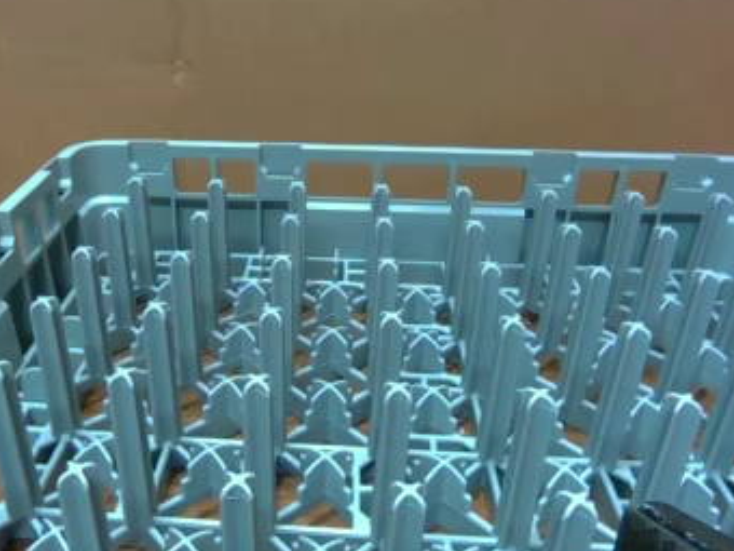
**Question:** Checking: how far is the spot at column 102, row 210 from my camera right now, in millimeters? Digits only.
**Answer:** 469

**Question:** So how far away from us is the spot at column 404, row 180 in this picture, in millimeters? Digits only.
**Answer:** 539

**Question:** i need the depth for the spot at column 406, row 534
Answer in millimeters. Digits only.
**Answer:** 219

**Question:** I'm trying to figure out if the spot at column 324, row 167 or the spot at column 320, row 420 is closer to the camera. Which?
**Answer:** spot at column 320, row 420

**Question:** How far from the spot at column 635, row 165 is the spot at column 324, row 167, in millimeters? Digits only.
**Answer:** 210

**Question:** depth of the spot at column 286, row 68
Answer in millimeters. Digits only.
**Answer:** 556

